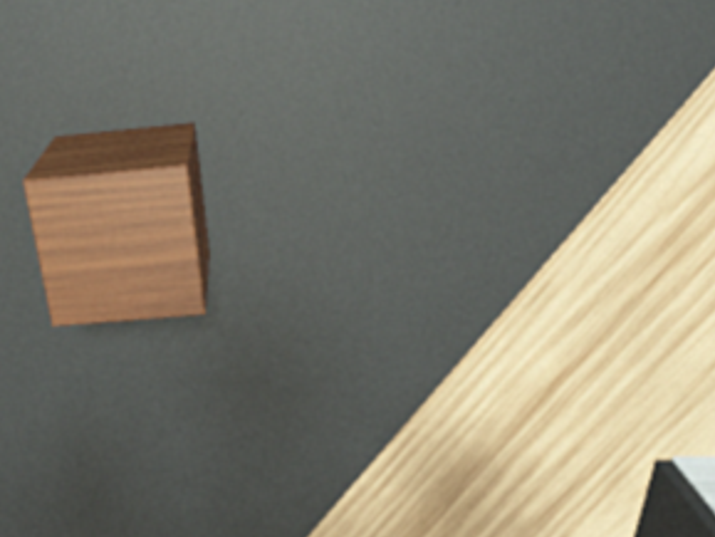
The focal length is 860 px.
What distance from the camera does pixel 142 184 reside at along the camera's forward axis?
207 millimetres

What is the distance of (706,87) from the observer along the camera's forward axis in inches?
10.37

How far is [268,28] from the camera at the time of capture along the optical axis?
0.776 feet

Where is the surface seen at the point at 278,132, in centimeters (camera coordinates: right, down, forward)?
(-2.3, -3.9, 24.9)

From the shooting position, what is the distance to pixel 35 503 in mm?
293

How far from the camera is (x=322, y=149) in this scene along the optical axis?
0.253 meters

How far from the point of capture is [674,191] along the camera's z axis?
0.903 ft

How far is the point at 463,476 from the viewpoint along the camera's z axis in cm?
31.1

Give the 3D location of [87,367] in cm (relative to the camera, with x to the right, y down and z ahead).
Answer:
(-8.9, 3.3, 27.3)

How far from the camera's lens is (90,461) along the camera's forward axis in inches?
11.33
